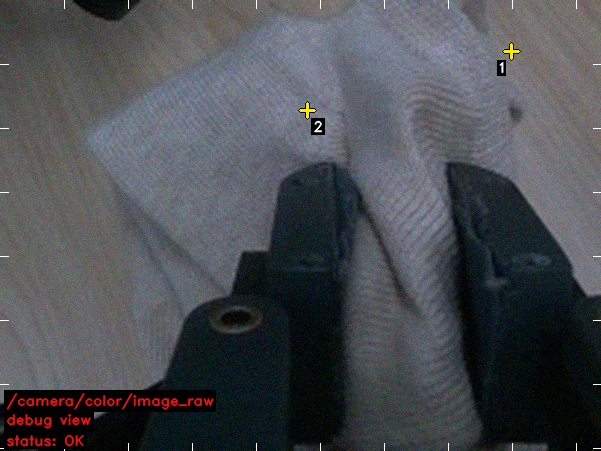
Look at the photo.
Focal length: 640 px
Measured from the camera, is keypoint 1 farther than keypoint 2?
yes
